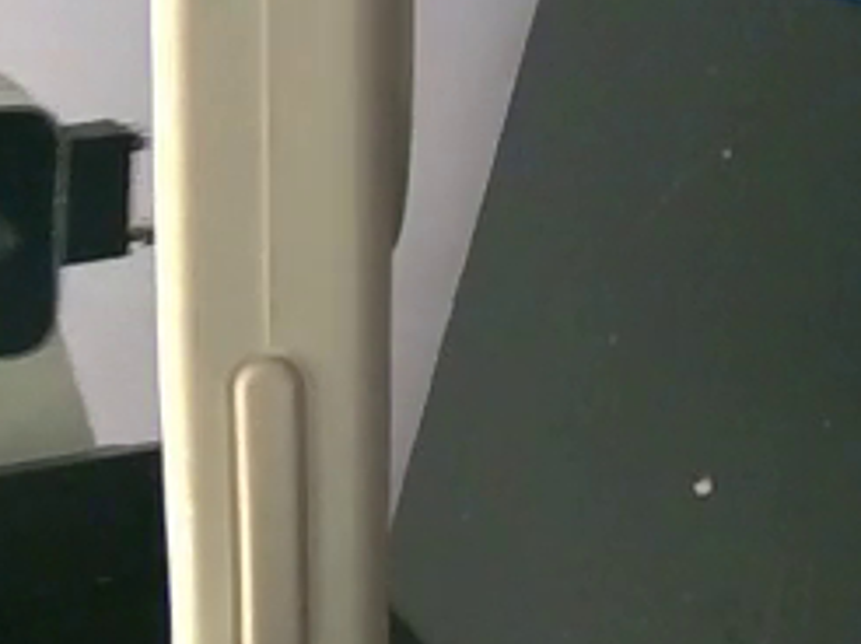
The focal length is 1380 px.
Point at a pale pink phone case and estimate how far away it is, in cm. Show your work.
Pixel: (274, 162)
Edge pixels: (158, 302), (389, 298)
Span in pixels = sqrt((389 - 158)^2 + (302 - 298)^2) = 231 px
True span: about 1.2 cm
Depth = focal length * true span / span in pixels = 1380 * 1.2 / 231 = 7.2 cm
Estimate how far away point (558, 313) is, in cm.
55.2
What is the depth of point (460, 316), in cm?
65.4
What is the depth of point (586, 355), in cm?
51.9
